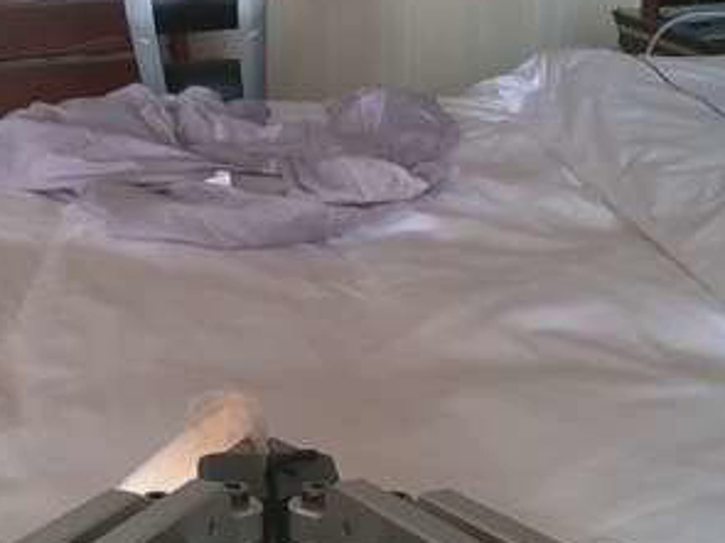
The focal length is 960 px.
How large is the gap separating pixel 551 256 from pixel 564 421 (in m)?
0.262

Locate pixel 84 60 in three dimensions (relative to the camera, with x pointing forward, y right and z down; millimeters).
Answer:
(2814, -837, -641)

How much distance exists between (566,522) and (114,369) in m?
0.318

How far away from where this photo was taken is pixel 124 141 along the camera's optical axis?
1063 millimetres

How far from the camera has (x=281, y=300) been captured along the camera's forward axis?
786 millimetres

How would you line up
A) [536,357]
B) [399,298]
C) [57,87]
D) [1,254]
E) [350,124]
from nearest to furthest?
1. [536,357]
2. [399,298]
3. [1,254]
4. [350,124]
5. [57,87]

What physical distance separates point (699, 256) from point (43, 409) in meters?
0.518

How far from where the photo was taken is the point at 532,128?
135.1cm

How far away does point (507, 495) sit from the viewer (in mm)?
531

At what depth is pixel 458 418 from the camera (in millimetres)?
601

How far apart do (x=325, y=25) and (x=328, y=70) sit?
155mm

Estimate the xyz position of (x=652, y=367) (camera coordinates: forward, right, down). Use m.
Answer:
(0.661, 0.185, 0.062)

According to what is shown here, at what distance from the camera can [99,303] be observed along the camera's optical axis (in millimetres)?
773

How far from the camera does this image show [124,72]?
9.335 feet

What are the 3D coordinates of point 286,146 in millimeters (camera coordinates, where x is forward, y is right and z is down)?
(1055, -85, -138)

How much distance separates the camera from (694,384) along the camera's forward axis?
25.02 inches

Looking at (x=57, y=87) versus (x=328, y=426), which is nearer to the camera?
(x=328, y=426)

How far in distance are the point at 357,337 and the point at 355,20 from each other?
2.806 m

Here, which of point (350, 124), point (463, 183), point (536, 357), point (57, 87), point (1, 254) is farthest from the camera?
point (57, 87)

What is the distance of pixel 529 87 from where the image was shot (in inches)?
59.29

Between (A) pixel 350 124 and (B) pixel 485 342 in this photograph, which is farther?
(A) pixel 350 124

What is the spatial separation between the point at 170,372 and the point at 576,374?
0.878ft
